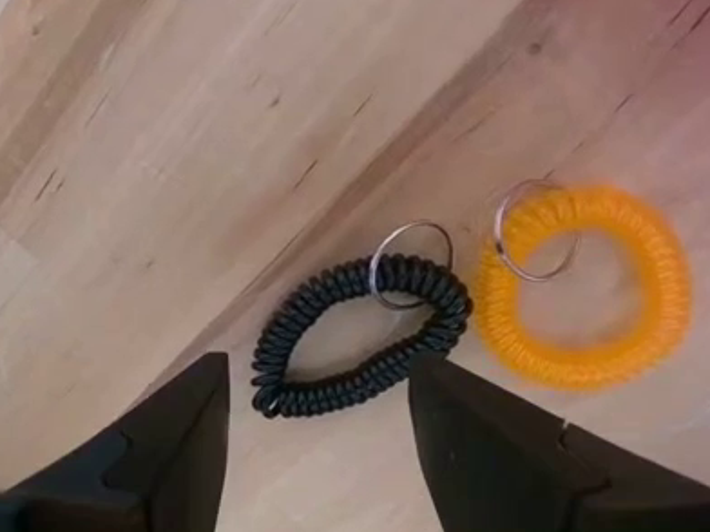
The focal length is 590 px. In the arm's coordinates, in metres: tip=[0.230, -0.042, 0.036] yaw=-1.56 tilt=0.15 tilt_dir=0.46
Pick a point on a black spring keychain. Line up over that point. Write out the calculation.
Black spring keychain: pixel (355, 335)
Where the gripper would land: (320, 316)
Offset right in the image: about 0.010 m
Offset up in the image: about -0.007 m
Image right, in the arm's axes = (cos(yaw), sin(yaw)) = (cos(-1.56), sin(-1.56)) = (0.011, -1.000)
Image up, in the arm's axes = (-sin(yaw), cos(yaw)) = (1.000, 0.011)
Move = offset right * image right + offset up * image up = 0.010 * (0.011, -1.000) + (-0.007) * (1.000, 0.011) = (-0.007, -0.010) m
New position = tip + move = (0.230, -0.042) + (-0.007, -0.010) = (0.223, -0.052) m
Length of the move = sqrt((-0.007)^2 + (-0.010)^2) = 0.012 m
Lined up already (within 0.02 m)? 0.012 < 0.02, so yes
